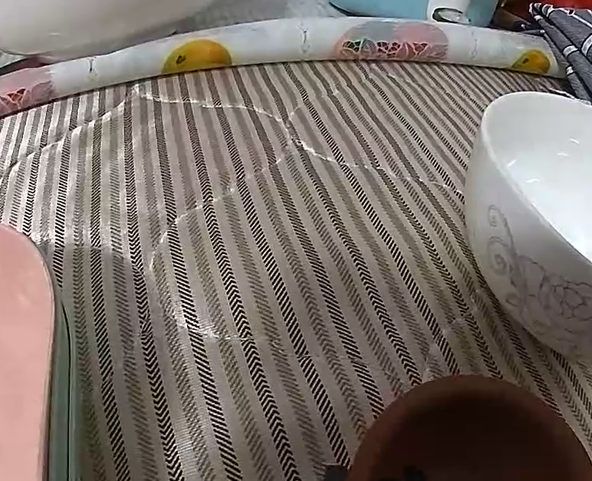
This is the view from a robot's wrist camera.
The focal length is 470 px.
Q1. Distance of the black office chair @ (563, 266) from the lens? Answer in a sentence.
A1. The camera can't see the black office chair from here.

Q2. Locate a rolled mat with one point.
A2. (226, 51)

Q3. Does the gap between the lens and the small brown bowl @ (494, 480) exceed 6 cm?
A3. Yes

